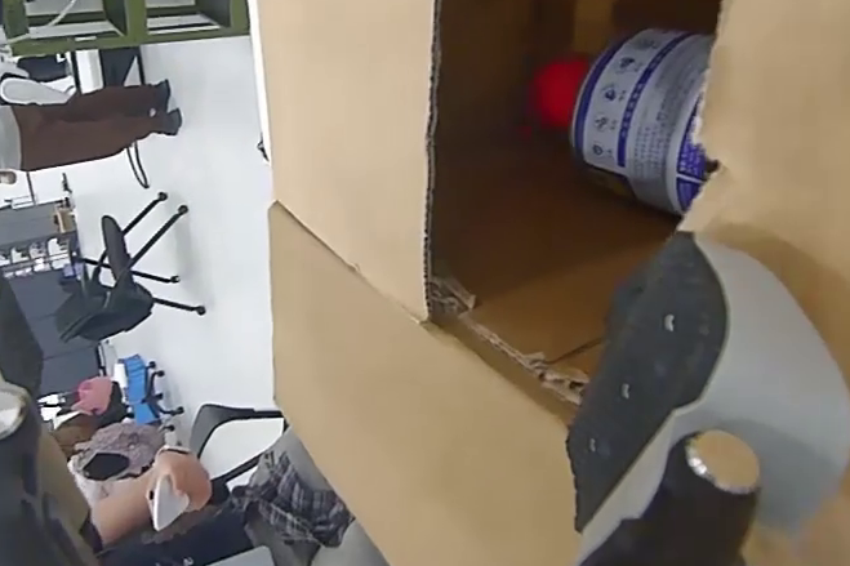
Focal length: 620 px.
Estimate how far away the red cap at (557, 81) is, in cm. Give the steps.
True span ~ 3.1 cm
Edge pixels: (543, 126), (566, 56)
Span in pixels = sqrt((566 - 543)**2 + (126 - 56)**2) = 74 px
Distance = focal length * true span / span in pixels = 620 * 3.1 / 74 = 26.0 cm
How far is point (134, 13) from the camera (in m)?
1.694
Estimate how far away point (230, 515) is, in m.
1.072
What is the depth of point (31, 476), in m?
0.078
